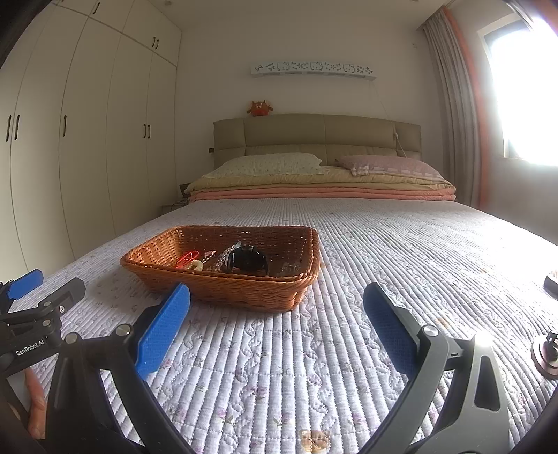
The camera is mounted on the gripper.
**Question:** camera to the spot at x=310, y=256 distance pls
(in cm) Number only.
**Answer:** 26.1

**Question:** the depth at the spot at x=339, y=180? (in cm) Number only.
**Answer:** 115.8

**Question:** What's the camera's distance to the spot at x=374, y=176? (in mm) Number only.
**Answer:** 1139

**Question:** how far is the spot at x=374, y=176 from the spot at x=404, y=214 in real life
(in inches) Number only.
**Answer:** 17.9

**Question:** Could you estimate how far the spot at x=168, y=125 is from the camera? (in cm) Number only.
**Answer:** 175.3

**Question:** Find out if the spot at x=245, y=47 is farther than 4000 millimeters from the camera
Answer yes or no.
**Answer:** no

